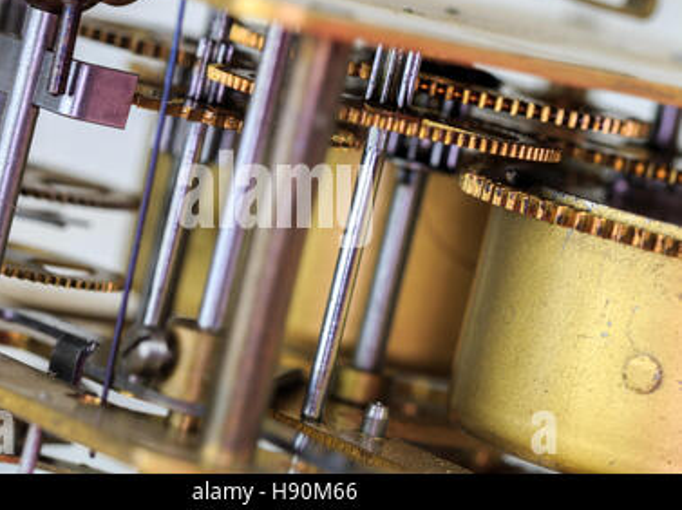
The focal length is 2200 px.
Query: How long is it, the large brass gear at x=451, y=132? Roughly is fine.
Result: Maybe 0.02 meters.
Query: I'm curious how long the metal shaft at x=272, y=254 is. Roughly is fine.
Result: Estimated 0.03 meters.
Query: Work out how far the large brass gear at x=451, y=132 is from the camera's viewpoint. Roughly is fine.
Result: 0.19 meters or so.
